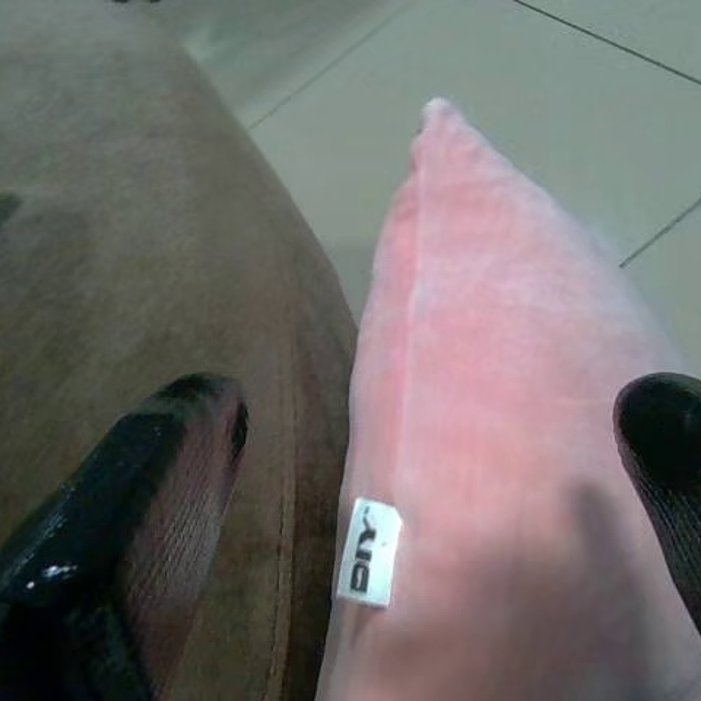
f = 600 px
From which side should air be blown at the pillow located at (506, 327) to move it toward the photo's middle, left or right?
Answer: right
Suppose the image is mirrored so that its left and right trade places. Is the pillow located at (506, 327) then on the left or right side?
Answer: left
